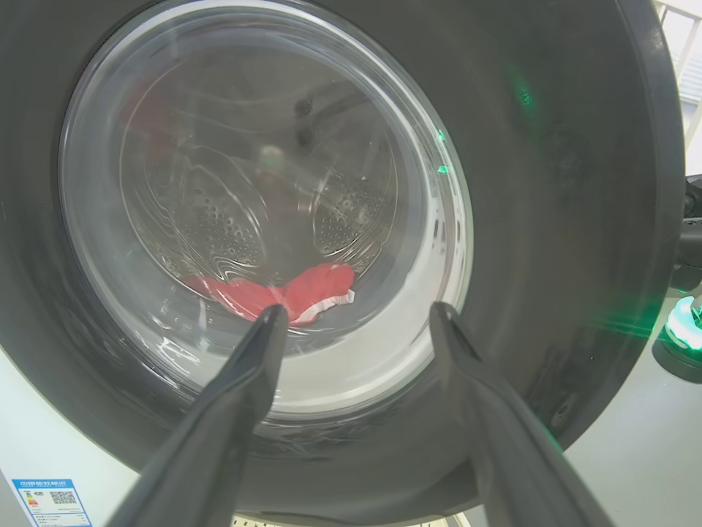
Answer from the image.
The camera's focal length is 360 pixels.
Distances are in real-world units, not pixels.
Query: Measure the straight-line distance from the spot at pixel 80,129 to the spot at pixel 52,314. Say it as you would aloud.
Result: sixteen centimetres
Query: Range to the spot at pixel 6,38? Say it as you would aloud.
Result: twenty-one centimetres
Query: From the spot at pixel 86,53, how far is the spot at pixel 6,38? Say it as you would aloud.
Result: five centimetres
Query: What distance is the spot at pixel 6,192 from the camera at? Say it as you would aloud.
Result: twenty-six centimetres
